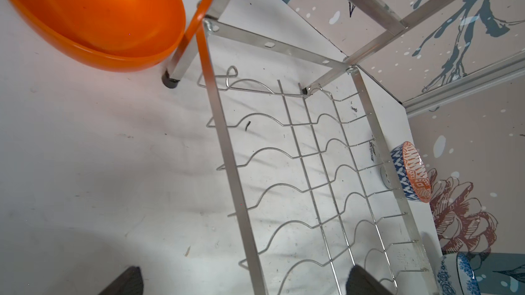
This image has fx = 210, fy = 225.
**does the tool need to go right to center on the orange bowl near [111, 17]
True or false?**
false

**How far past the fingertips, in the pointing direction, is the orange bowl near [111, 17]?**
152 mm

